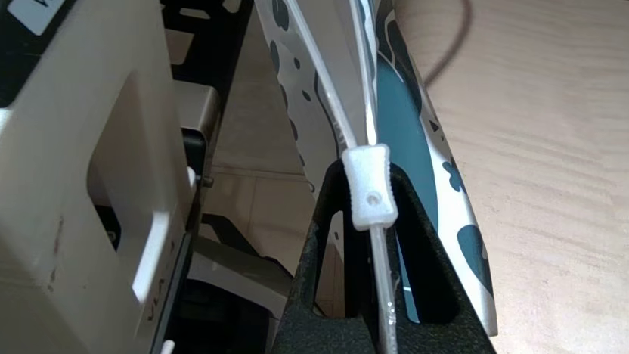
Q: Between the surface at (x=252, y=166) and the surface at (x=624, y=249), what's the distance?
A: 33.4 inches
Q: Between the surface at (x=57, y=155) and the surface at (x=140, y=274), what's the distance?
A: 6.5 inches
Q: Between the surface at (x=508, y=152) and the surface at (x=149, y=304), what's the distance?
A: 9.7 inches
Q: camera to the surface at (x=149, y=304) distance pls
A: 12.2 inches
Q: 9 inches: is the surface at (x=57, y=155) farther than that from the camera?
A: no
